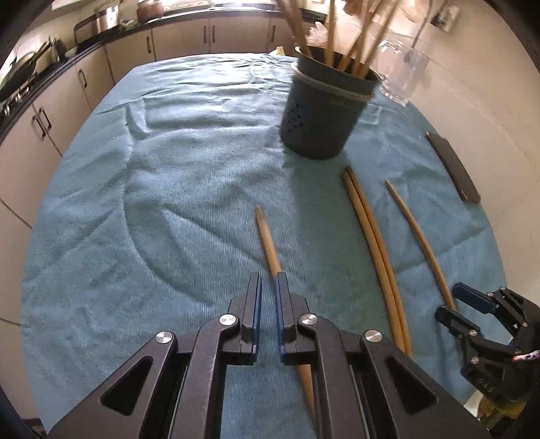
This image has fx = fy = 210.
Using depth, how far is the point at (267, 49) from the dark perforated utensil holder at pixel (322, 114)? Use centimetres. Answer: 132.6 cm
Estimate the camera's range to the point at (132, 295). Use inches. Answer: 4.8 in
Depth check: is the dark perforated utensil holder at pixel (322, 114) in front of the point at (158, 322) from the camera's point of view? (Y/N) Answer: N
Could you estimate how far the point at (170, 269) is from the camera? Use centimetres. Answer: 13.6 cm
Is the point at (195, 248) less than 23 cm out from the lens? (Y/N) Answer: Y
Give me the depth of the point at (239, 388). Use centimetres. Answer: 10.4 cm
